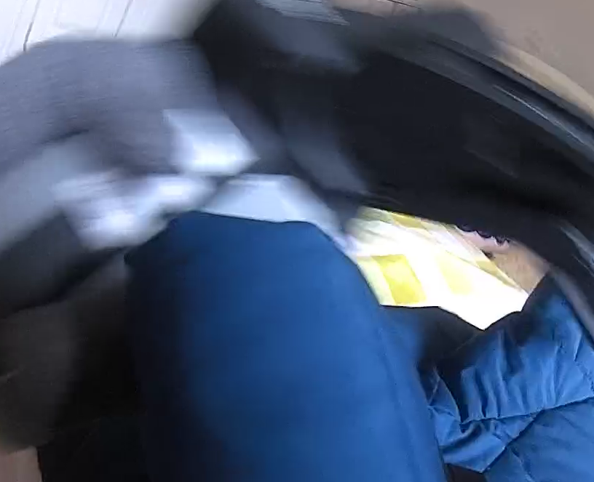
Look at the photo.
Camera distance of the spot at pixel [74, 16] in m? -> 1.8 m
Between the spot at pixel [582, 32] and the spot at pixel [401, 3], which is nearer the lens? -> the spot at pixel [582, 32]
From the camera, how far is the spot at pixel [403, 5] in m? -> 1.7 m
